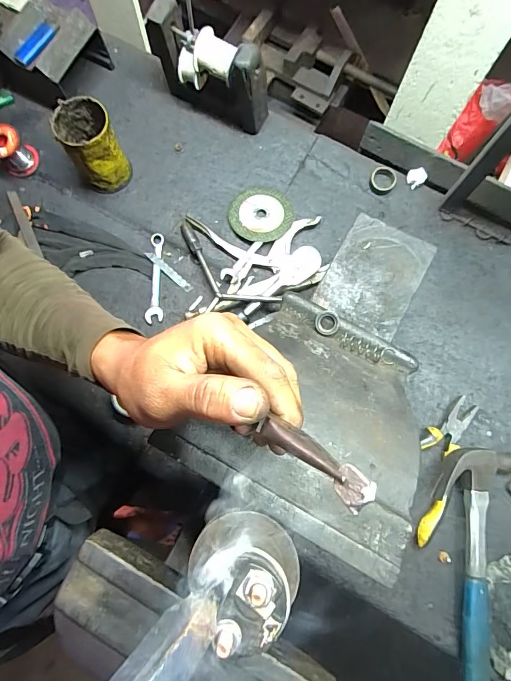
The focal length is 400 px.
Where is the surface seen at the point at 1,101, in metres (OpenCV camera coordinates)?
(-0.428, -0.404, 0.677)

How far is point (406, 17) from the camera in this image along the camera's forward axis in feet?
6.025

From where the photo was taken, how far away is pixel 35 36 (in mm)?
595

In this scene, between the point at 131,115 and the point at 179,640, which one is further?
the point at 131,115

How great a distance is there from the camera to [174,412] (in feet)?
0.708

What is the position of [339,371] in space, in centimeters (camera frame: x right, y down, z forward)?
(7.4, 2.7, 35.3)

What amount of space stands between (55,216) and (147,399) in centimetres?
52.6

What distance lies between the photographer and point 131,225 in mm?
635

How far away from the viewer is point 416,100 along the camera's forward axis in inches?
26.02

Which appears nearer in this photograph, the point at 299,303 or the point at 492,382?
the point at 299,303

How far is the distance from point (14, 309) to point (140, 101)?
0.519 meters

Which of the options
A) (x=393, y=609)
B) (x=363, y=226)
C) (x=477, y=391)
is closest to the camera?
(x=363, y=226)

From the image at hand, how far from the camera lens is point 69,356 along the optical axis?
0.303 meters

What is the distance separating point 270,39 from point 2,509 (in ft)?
3.280

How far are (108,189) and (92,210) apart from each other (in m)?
0.043

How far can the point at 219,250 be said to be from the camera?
2.032 ft

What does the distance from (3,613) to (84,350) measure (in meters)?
0.343

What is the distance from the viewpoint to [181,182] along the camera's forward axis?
25.53 inches

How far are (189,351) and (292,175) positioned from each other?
20.36 inches

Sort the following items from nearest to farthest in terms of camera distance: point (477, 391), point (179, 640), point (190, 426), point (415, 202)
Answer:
point (179, 640) → point (190, 426) → point (477, 391) → point (415, 202)

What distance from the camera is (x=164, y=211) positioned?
636 mm

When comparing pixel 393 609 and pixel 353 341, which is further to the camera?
pixel 393 609

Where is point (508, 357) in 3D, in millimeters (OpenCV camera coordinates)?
(374, 25, 592)
